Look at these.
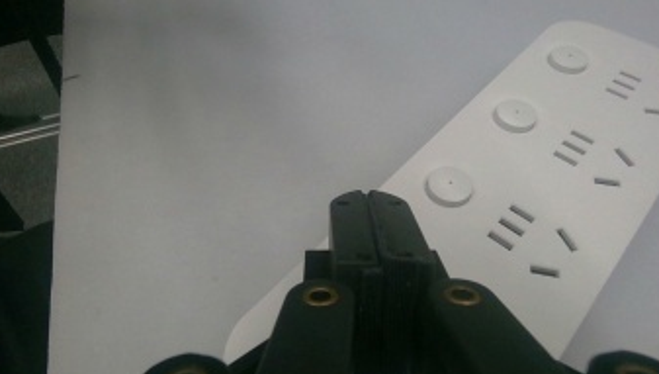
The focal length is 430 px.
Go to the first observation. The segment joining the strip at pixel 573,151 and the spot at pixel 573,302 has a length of 0.06 m.
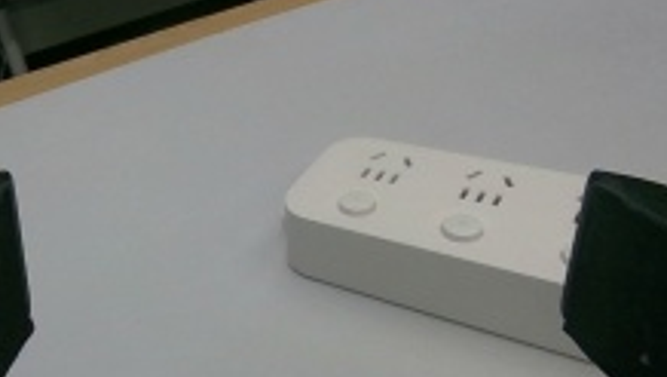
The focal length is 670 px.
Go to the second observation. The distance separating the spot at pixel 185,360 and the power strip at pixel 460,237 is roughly 0.11 m.
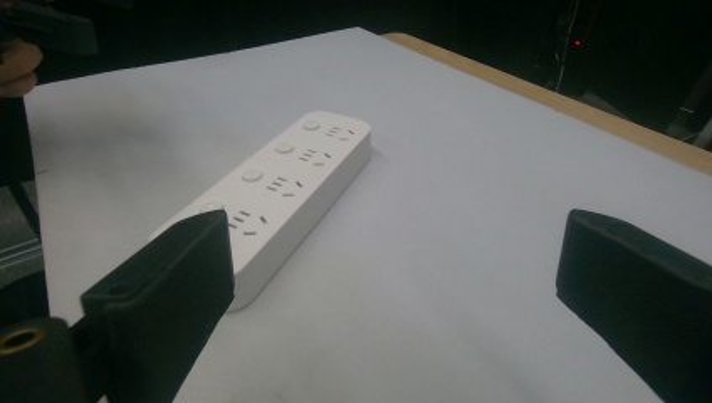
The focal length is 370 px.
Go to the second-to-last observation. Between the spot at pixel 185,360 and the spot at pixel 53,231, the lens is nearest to the spot at pixel 185,360.
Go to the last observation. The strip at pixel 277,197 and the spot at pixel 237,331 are 0.09 m apart.
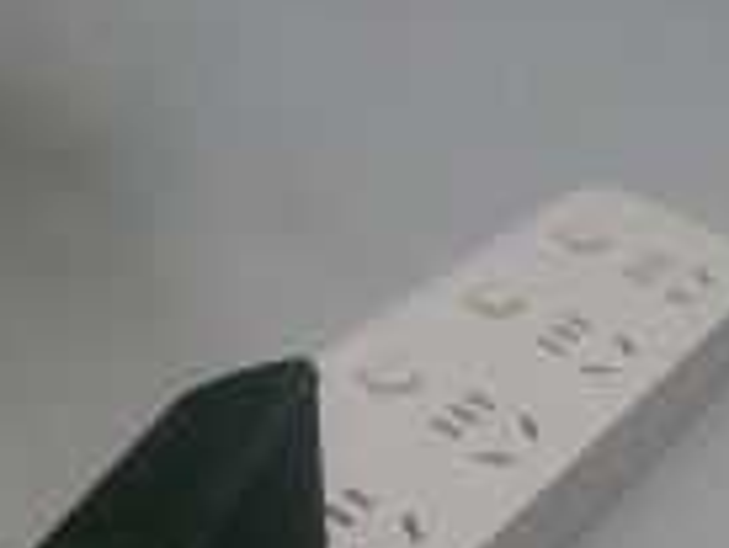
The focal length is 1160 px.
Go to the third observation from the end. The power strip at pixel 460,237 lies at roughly 0.25 m from the camera.
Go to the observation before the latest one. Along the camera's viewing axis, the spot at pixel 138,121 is 0.40 m out.
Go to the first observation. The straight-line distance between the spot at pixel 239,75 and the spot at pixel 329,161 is 0.08 m.
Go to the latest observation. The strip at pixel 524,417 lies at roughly 0.27 m from the camera.
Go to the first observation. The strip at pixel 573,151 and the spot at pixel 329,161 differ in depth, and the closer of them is the strip at pixel 573,151.
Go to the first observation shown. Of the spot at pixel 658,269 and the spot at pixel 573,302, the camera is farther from the spot at pixel 658,269.
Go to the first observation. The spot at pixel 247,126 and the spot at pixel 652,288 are 0.18 m apart.
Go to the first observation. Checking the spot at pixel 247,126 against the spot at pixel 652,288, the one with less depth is the spot at pixel 652,288.
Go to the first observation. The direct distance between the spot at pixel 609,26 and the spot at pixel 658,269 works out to 0.16 m.
